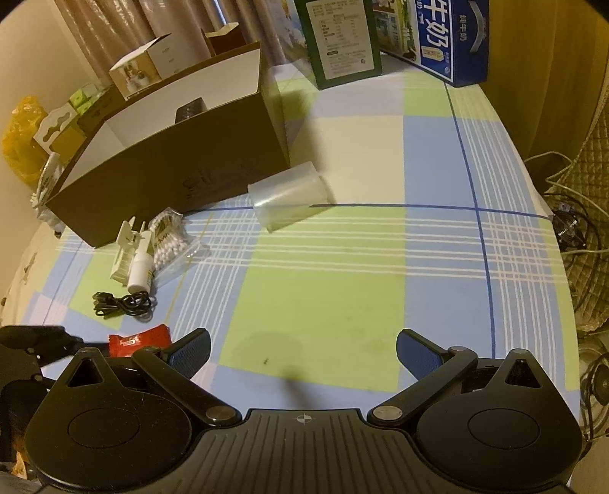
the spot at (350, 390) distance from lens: 19.4 cm
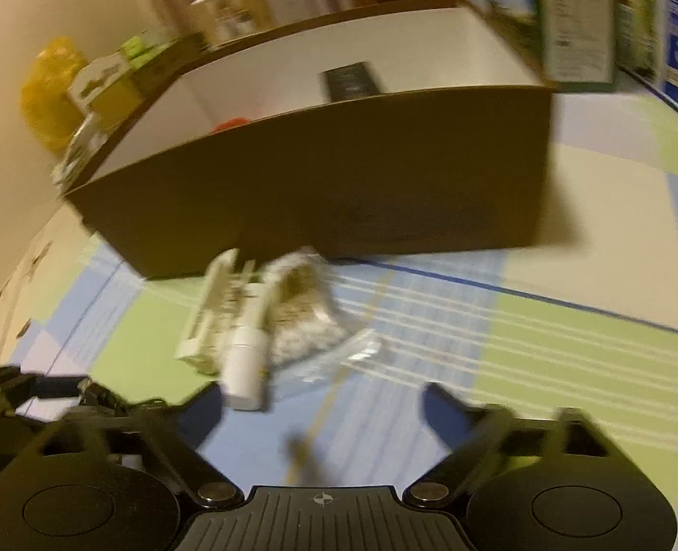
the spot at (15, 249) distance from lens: 113.5 cm
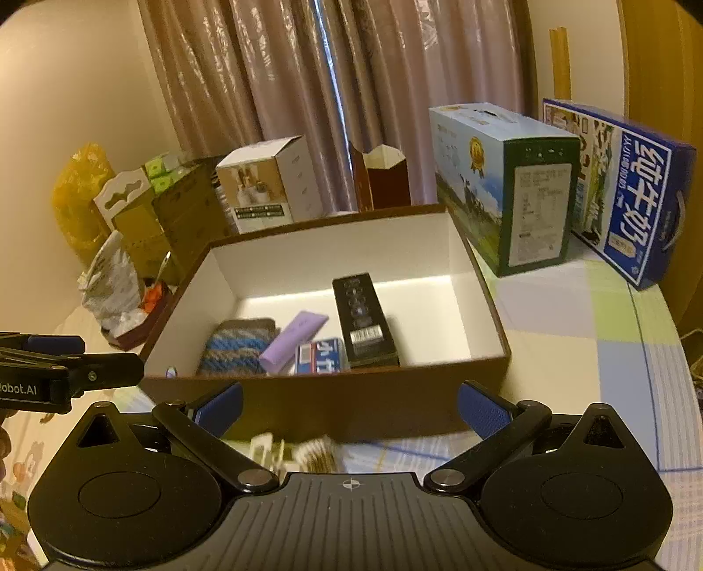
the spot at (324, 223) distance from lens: 42.3 cm
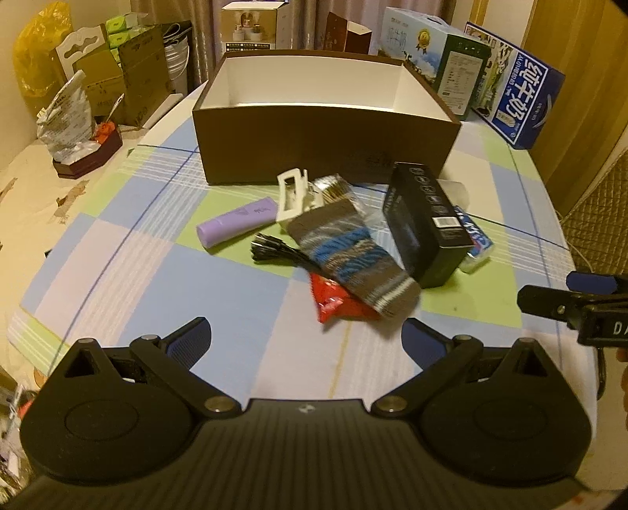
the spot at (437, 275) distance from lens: 29.4 cm
